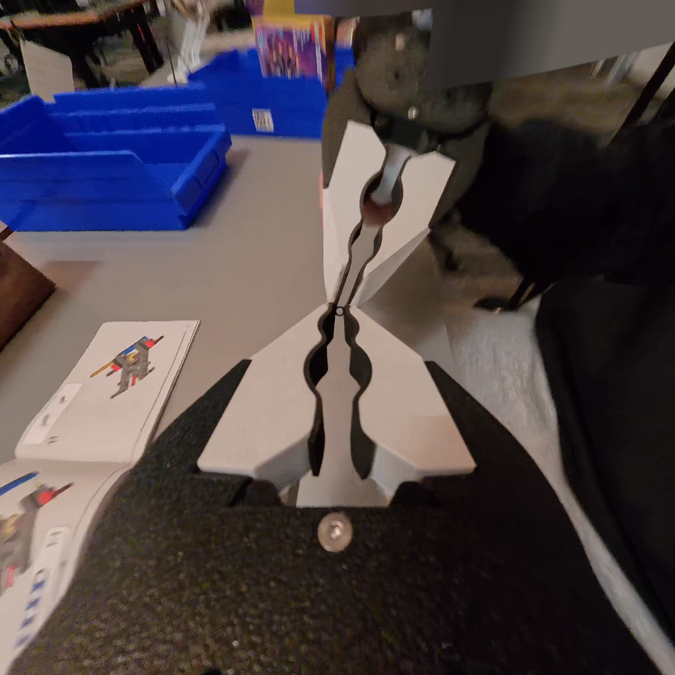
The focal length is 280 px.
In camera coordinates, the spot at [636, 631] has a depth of 0.183m.
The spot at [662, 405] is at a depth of 0.176m.
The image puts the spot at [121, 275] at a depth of 0.341m.
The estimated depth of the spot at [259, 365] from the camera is 0.094m.
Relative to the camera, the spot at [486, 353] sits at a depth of 0.322m.
